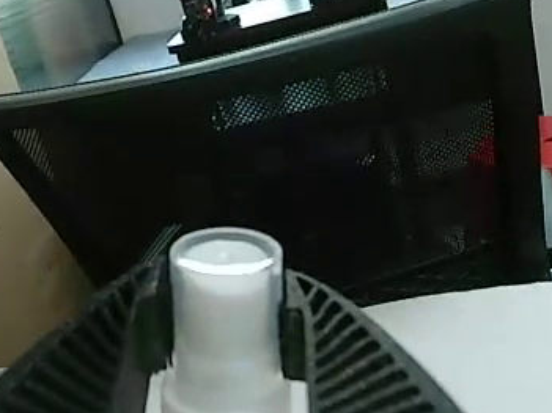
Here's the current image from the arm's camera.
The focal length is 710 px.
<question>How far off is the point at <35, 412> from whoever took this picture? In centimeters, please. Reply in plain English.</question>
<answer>The point at <35, 412> appears at a camera distance of 9.3cm.</answer>
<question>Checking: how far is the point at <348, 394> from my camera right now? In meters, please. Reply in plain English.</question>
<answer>The camera sees the point at <348, 394> at a depth of 0.099m.</answer>
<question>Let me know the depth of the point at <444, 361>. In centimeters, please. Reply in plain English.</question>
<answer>The distance between the lens and the point at <444, 361> is 48.5cm.</answer>
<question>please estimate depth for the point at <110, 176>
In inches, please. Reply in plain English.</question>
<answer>The distance from the camera to the point at <110, 176> is 24.3in.</answer>
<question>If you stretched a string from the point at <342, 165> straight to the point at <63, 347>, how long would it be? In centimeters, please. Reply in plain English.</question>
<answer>A string stretched from the point at <342, 165> to the point at <63, 347> would measure 53.5cm.</answer>
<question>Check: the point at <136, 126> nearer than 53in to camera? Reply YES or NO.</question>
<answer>YES</answer>
